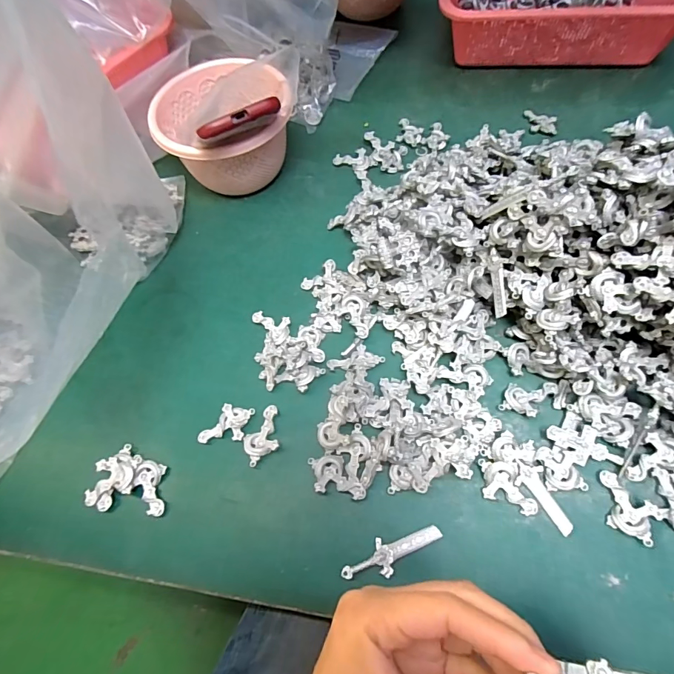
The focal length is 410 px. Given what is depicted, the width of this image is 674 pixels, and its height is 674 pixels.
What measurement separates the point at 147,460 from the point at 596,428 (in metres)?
0.367

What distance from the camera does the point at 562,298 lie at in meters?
0.327

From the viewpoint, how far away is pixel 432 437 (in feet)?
1.087

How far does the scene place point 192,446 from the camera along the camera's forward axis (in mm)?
360

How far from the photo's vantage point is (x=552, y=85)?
536mm

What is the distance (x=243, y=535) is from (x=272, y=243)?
288 mm

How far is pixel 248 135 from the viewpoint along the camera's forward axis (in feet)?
1.311

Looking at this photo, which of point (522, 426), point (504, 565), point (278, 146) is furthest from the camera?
point (278, 146)

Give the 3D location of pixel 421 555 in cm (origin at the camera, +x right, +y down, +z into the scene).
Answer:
(6.3, 16.2, 30.6)

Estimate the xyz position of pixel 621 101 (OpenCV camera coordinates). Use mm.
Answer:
(352, -291, 509)

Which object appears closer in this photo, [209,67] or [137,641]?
[209,67]

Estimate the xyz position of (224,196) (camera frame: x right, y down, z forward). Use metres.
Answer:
(-0.133, -0.165, 0.485)

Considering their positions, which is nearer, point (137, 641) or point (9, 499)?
point (9, 499)

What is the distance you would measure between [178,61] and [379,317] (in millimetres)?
364

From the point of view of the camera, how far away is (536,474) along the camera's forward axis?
1.053ft

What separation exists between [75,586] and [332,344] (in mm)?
992

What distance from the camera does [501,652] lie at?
15.5cm

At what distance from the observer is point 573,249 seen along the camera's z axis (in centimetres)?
31.9

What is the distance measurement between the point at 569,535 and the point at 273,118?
441 millimetres

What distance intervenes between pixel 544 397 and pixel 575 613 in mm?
152

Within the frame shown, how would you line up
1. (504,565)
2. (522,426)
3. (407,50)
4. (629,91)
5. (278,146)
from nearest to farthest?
1. (504,565)
2. (522,426)
3. (278,146)
4. (629,91)
5. (407,50)

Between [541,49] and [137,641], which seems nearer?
[541,49]

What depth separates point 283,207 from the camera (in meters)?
0.479
